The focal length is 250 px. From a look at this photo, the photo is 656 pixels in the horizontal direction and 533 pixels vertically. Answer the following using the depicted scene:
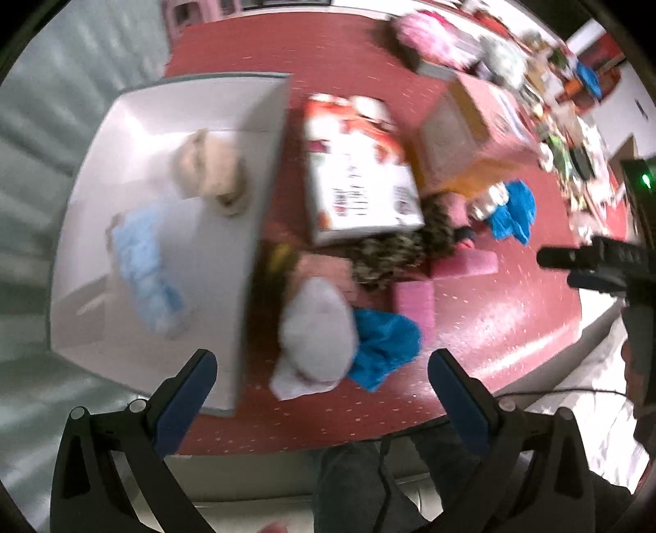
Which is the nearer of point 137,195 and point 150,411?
point 150,411

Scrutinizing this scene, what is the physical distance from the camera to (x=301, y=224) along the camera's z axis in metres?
0.236

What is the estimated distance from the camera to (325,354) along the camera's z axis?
171 millimetres

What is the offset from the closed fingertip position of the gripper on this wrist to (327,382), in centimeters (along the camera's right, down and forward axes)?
(0.5, 4.1, 4.9)

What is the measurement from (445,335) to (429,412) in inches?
3.51

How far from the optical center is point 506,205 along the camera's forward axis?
0.262 m

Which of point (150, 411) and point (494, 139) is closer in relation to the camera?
point (150, 411)

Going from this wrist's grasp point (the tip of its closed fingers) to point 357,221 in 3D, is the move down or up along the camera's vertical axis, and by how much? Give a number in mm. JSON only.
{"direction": "up", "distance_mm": 80}

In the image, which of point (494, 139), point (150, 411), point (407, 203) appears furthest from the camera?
point (407, 203)

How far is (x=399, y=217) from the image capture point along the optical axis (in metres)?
0.194

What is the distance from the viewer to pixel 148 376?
0.658 ft

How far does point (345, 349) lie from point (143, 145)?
0.317 meters

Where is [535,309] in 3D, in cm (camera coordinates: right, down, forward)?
(31.4, 4.2, 26.9)

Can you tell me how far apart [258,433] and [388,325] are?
0.165 m

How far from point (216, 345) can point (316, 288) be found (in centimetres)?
11.8

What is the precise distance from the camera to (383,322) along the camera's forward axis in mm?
207

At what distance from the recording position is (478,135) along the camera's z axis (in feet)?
0.477

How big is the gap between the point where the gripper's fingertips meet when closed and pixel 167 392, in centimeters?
8.1

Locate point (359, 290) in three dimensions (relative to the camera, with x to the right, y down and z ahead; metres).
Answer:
(0.036, 0.010, 0.237)

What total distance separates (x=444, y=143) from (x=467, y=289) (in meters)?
0.161

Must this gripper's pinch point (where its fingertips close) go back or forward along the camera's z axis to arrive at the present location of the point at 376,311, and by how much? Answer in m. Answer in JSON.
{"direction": "forward", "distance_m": 0.087}

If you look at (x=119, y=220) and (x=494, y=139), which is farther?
(x=119, y=220)

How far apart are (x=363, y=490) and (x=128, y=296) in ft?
1.377

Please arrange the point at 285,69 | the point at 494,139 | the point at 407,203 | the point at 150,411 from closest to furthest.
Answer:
1. the point at 150,411
2. the point at 494,139
3. the point at 407,203
4. the point at 285,69

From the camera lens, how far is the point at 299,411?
0.723 ft

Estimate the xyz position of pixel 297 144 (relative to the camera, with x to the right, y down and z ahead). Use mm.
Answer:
(-26, -147, 244)

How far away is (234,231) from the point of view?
0.227 metres
